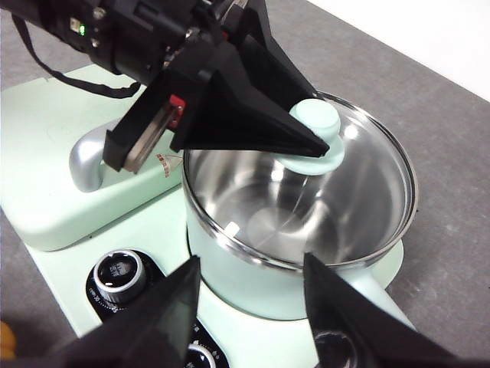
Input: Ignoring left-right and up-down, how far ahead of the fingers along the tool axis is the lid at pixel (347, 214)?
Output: Around 152 millimeters
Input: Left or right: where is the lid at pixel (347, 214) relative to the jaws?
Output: Right
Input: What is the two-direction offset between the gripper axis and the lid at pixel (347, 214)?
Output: Right: 79 millimeters, down: 55 millimeters
